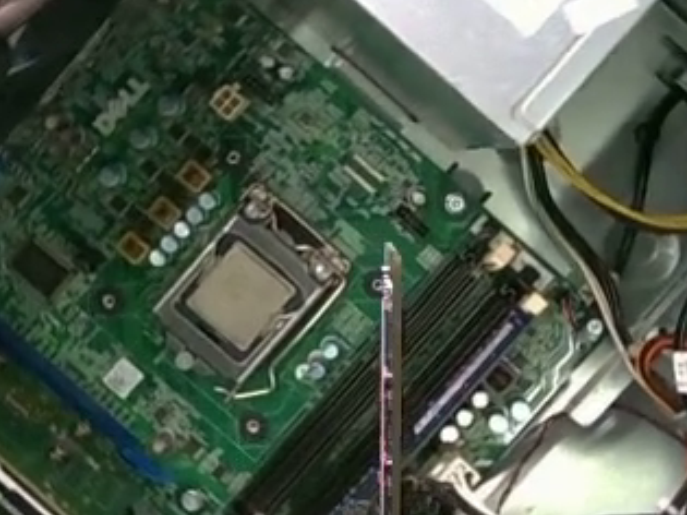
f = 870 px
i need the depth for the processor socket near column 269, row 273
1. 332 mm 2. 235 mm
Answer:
1.
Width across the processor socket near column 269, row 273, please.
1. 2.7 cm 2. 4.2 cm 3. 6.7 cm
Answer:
3.
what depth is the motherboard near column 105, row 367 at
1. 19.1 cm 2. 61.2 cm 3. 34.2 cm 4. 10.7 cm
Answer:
3.
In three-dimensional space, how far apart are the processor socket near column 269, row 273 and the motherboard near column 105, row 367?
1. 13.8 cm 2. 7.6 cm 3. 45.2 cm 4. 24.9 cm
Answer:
2.
